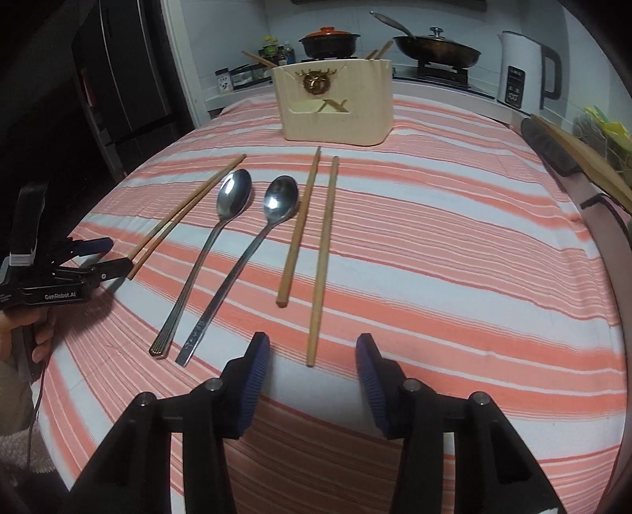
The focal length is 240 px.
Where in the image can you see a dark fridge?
(118,67)

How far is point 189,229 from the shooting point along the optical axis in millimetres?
220

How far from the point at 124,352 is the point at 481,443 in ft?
0.70

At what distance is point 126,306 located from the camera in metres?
0.17

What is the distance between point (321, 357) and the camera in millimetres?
126

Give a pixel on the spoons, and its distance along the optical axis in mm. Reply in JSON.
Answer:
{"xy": [251, 248], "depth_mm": 185}

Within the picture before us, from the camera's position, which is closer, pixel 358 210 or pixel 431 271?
pixel 431 271

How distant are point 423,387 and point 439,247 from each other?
4.80 inches

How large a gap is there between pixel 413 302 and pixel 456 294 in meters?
0.03

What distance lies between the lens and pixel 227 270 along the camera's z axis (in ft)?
0.57

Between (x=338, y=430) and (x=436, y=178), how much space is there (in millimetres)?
246

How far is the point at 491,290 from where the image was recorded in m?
0.13

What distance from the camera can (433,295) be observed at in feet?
0.46

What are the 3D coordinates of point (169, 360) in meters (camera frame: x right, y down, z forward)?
(-0.093, 0.057, 0.131)

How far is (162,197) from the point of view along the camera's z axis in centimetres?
28.6

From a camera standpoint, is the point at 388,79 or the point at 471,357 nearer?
the point at 471,357

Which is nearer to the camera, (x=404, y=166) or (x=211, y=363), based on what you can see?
(x=211, y=363)

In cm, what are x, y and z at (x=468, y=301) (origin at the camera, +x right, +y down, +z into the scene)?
(10.1, 1.8, 13.2)

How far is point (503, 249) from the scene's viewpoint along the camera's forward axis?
0.15 meters
